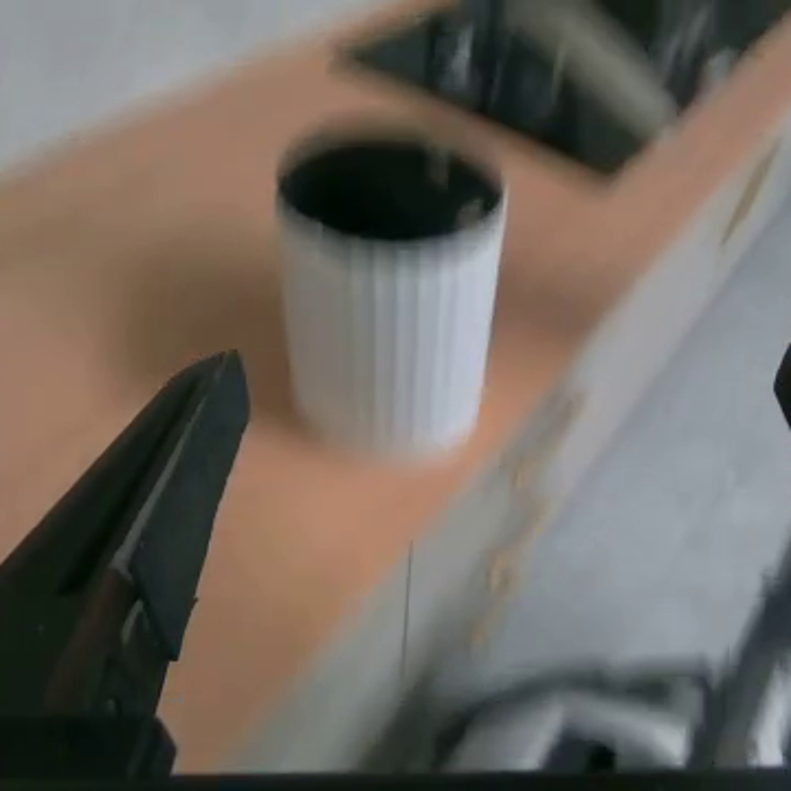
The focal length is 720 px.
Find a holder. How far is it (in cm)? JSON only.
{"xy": [390, 286], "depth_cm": 38.6}
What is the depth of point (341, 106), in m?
0.911
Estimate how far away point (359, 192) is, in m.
0.490
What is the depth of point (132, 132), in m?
0.827
